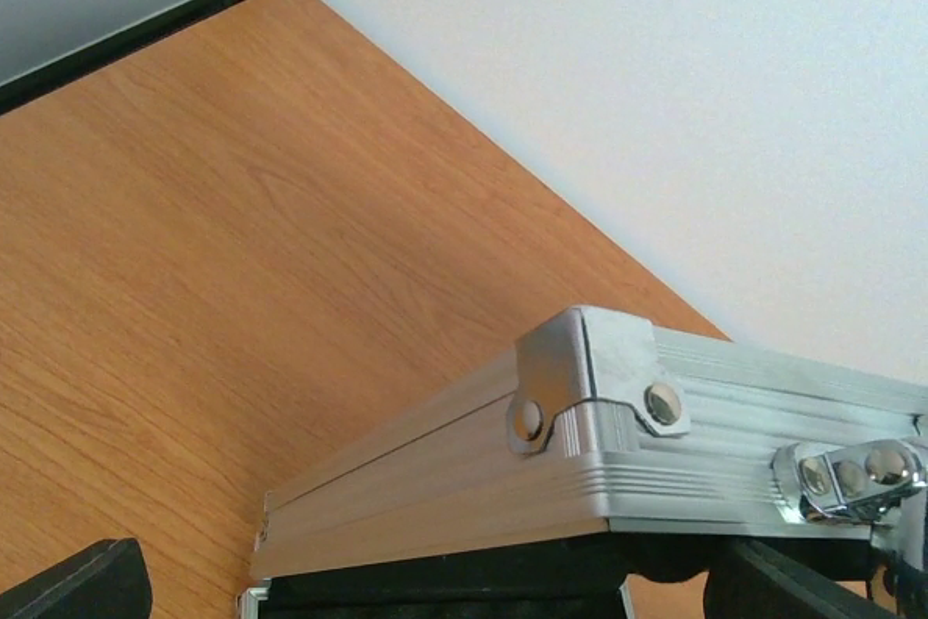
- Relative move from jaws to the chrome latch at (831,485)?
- 61 millimeters to the right, 16 millimeters up and 3 millimeters forward, gripper frame.
